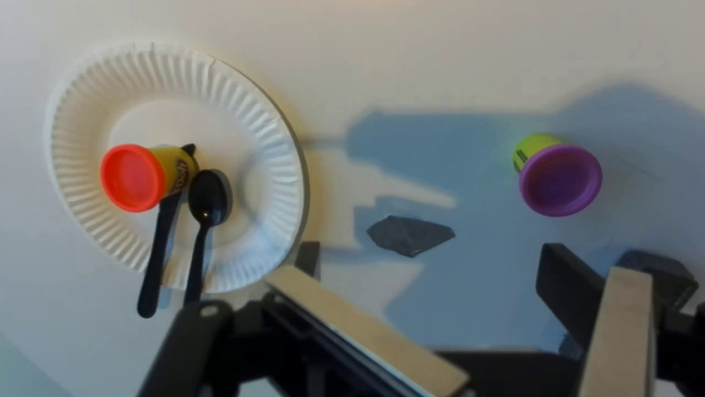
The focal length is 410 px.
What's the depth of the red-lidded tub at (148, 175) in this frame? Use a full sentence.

The distance from the camera to the red-lidded tub at (148, 175) is 30.5 centimetres.

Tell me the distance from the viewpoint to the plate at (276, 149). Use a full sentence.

The camera sees the plate at (276, 149) at a depth of 33.2 centimetres.

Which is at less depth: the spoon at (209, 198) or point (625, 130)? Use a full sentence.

Looking at the spoon at (209, 198) and point (625, 130), the camera sits closer to point (625, 130).

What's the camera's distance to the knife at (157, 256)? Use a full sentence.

From the viewpoint of this photo, the knife at (157, 256) is 36.8 centimetres away.

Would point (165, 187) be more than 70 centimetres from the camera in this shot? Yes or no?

no

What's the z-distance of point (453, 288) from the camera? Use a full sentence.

The distance between the lens and point (453, 288) is 37.7 centimetres.

